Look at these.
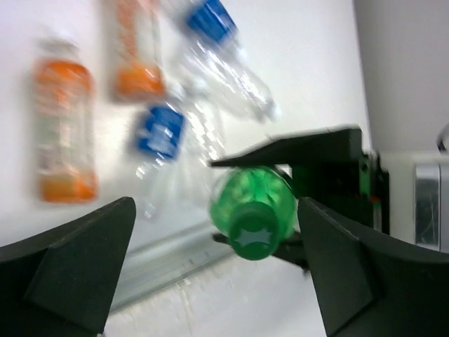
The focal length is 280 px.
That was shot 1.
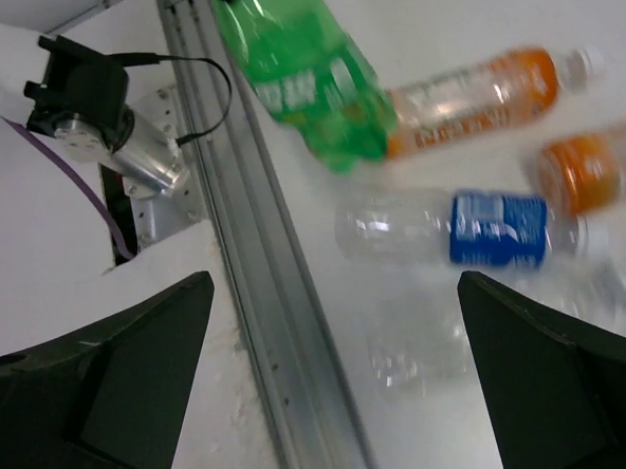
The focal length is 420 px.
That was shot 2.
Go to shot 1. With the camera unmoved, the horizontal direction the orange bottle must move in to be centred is right.
